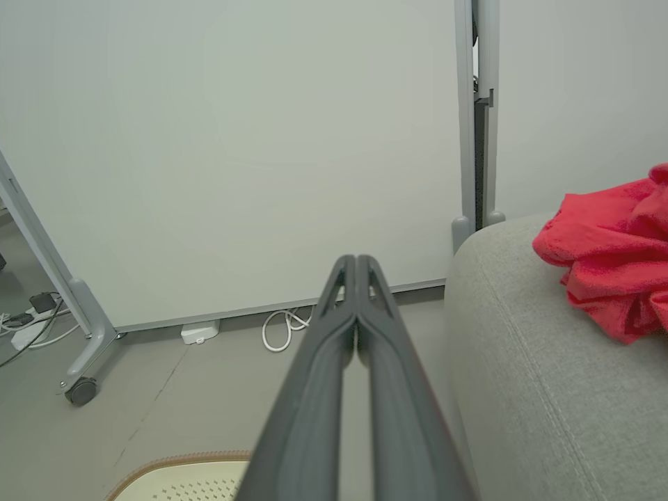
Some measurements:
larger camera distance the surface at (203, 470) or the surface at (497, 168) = The surface at (497, 168)
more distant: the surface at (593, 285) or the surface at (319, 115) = The surface at (319, 115)
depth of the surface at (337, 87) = 64.1 cm
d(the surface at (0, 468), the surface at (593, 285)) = 109.3 cm
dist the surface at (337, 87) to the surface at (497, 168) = 36.9 cm
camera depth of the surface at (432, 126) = 66.5 cm
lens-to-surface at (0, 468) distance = 70.7 cm
